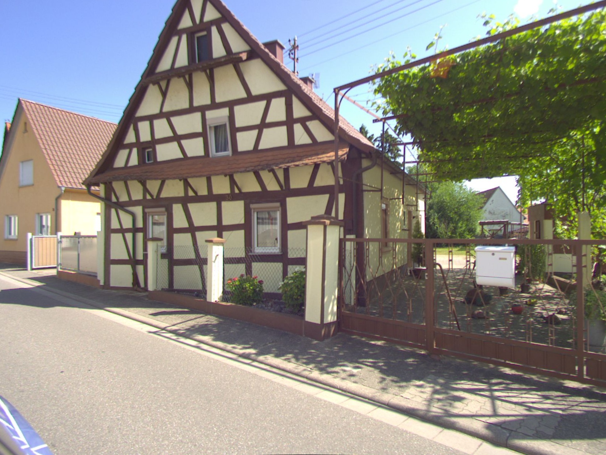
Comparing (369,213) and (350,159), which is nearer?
(350,159)

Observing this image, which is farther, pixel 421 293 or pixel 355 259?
pixel 421 293

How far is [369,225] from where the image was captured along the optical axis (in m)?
7.99

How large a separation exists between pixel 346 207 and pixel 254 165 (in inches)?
83.8

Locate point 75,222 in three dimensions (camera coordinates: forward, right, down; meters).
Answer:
(17.86, -10.67, -0.21)

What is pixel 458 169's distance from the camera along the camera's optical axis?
1268 centimetres

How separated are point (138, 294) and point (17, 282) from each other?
706 cm

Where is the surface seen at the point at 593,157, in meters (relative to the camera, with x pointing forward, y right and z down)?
(8.19, 6.37, -1.49)

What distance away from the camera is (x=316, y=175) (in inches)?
314

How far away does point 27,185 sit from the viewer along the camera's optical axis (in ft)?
64.1

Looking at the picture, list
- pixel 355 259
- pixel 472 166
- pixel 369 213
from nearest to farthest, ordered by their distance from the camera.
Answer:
pixel 355 259 → pixel 369 213 → pixel 472 166

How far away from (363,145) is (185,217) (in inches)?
185

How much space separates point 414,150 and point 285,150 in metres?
4.30

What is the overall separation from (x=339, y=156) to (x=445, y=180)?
30.9 feet

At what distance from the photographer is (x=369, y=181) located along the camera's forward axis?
8.04 metres

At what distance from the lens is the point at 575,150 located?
936cm

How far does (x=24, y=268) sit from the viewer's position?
63.1ft

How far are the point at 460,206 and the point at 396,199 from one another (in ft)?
143

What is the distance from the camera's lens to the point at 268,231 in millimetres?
8759

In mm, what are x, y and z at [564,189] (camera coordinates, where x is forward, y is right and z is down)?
(9902, 6927, -968)

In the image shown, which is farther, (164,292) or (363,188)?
(164,292)

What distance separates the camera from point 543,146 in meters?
10.0

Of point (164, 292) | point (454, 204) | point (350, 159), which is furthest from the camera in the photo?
point (454, 204)
